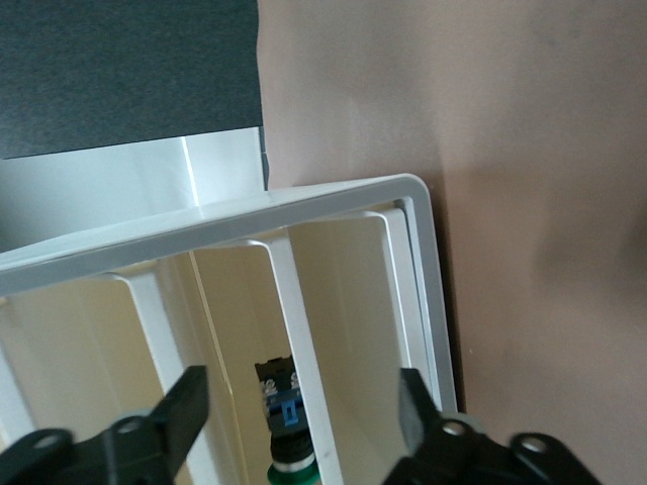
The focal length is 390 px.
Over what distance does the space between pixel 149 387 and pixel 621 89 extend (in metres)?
0.275

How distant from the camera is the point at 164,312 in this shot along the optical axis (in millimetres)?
186

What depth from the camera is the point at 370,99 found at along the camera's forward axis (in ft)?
0.892

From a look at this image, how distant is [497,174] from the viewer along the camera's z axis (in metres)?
0.175

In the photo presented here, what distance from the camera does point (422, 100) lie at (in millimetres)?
217

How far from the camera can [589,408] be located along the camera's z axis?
6.13 inches

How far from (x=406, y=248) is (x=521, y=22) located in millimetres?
117

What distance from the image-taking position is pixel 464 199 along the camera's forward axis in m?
0.201

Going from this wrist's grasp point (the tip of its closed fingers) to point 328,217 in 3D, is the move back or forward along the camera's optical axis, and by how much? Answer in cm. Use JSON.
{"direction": "forward", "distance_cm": 4.1}

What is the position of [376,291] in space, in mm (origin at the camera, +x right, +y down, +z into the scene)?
(31, 27, 241)

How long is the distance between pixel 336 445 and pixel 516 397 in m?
0.106

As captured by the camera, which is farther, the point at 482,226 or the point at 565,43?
the point at 482,226

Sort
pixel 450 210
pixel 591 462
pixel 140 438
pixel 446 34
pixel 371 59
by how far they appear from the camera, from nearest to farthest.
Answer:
pixel 140 438 < pixel 591 462 < pixel 446 34 < pixel 450 210 < pixel 371 59

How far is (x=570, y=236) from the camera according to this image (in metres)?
0.147

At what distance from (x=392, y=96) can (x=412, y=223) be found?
86mm

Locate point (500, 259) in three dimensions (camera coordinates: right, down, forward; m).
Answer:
(0.083, 0.006, 0.186)

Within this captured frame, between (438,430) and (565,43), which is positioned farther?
(565,43)

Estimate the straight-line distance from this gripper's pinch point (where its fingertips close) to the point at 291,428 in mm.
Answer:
82

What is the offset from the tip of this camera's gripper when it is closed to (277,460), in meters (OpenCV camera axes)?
(-0.019, 0.067, 0.071)

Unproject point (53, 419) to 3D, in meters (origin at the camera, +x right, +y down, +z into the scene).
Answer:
(-0.131, 0.083, 0.186)

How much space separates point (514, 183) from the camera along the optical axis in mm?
168

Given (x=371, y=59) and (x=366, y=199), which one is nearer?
(x=366, y=199)

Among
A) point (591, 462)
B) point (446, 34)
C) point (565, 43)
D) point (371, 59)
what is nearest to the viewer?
point (565, 43)

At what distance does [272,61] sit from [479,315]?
16.35 inches

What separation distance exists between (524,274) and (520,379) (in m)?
0.056

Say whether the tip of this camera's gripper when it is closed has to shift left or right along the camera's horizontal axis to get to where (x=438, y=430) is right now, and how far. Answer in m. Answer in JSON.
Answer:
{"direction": "right", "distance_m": 0.042}

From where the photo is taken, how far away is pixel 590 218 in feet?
0.454
